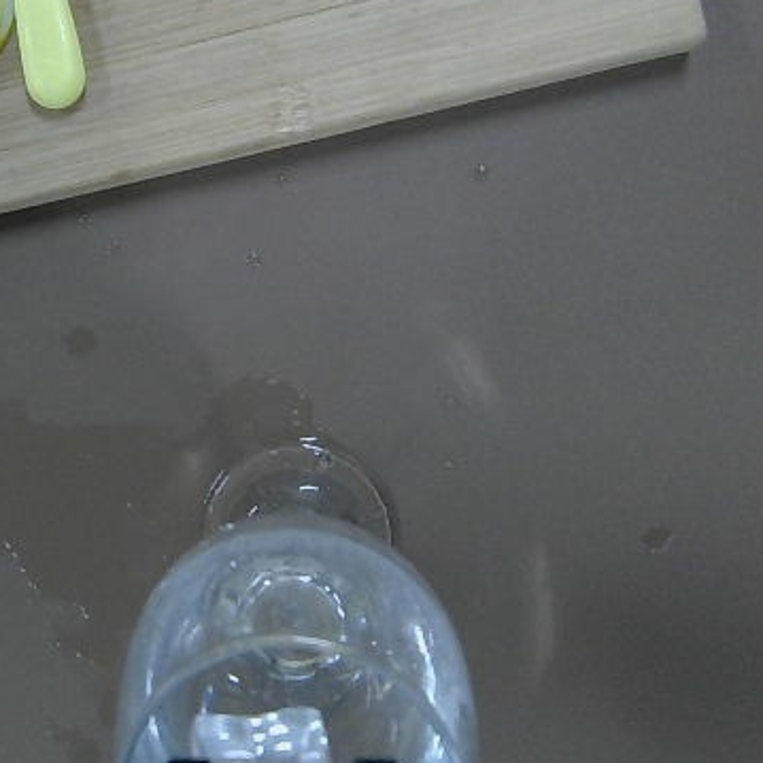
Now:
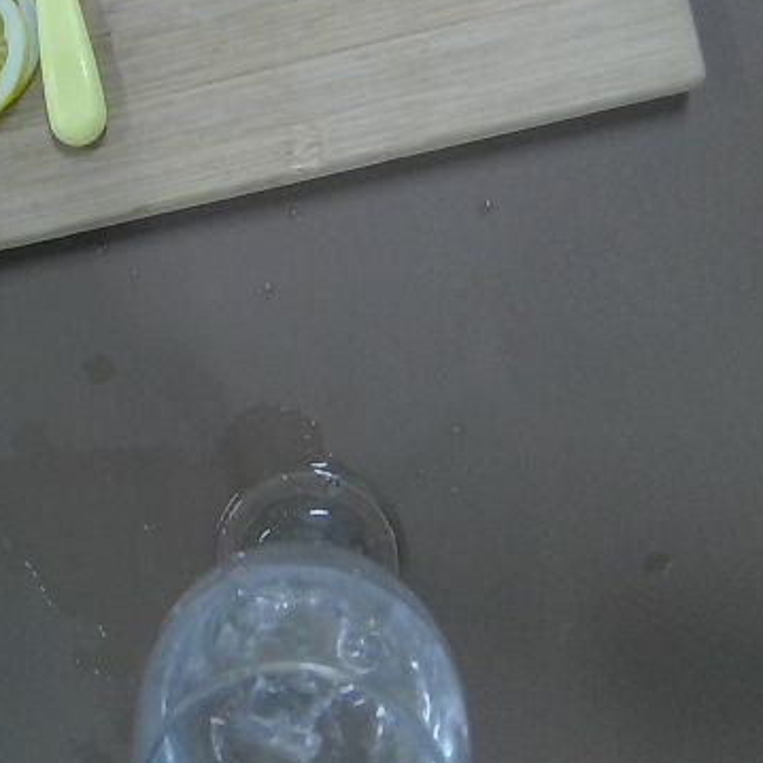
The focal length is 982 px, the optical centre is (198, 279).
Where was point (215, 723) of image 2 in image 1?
[204, 701]
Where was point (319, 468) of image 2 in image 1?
[309, 443]
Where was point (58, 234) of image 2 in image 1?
[36, 202]
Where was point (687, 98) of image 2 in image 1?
[687, 59]
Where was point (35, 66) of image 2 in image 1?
[10, 26]
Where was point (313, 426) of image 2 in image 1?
[302, 399]
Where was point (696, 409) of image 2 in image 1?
[695, 378]
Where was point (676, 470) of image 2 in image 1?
[675, 442]
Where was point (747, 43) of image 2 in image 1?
[747, 1]
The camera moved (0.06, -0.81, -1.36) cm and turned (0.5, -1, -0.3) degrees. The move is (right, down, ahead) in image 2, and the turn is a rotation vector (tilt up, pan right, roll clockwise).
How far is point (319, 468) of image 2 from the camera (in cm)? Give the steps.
Match in image 1: (309, 443)
Lens distortion: small
With the camera's turn undone = (309, 443) rotated by (-0.5, 1, 0.3) degrees = (326, 453)
Disparity in y = 453 − 468 = -15 px
Pixels from centre = 453 − 279 = 174 px
Depth = (focal length × move down − pixels from centre × move ahead) ÷ disparity = (982 × (-0.81) − 174 × (-1.36)) ÷ (-15) = (-795.42 − (-236.64)) ÷ (-15) = -558.78 ÷ (-15) = 37.3 cm
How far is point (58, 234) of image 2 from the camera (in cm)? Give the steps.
Match in image 1: (36, 202)
Lens distortion: small
With the camera's turn undone = (36, 202) rotated by (-0.5, 1, 0.3) degrees = (54, 210)
Disparity in y = 210 − 234 = -24 px
Pixels from centre = 210 − 279 = -69 px
Depth = (focal length × move down − pixels from centre × move ahead) ÷ disparity = (982 × (-0.81) − (-69) × (-1.36)) ÷ (-24) = (-795.42 − 93.84) ÷ (-24) = -889.26 ÷ (-24) = 37.1 cm
